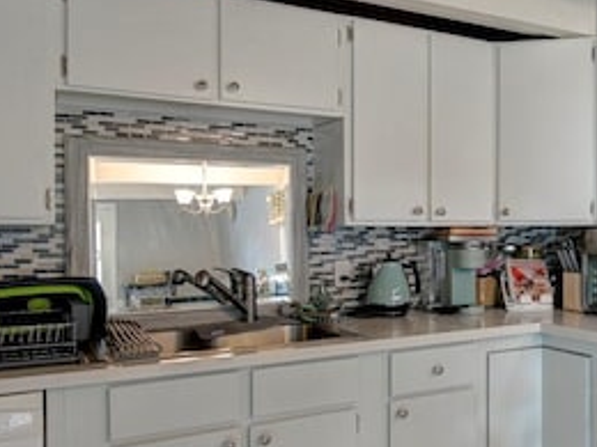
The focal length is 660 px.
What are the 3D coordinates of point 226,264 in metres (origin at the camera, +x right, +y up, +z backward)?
(-0.27, -0.18, -2.88)

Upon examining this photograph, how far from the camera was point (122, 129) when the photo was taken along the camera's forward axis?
271cm

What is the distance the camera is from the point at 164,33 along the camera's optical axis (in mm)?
2442

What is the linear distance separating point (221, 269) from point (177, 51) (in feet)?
2.94

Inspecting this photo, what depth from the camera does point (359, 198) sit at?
2.69 m

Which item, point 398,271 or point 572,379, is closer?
point 572,379

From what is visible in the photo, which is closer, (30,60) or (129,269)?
(30,60)

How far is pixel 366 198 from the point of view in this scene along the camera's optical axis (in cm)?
270

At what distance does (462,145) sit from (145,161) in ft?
4.24

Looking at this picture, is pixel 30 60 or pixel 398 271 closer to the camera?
pixel 30 60

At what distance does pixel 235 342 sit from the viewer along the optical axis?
8.77ft

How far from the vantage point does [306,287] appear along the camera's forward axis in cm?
293

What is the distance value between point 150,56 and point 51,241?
77 cm

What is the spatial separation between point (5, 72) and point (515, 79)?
6.35 feet

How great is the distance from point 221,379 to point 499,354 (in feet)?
3.58

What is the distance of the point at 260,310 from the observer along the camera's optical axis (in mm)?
2877

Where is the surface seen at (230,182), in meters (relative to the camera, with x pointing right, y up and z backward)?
(-0.25, 0.17, -2.88)

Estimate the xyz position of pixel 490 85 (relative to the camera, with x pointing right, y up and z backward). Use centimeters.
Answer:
(87, 62, -288)

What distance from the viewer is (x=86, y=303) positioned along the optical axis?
8.15 ft

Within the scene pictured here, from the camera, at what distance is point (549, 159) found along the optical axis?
9.27 feet

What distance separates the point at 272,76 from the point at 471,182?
3.17 feet
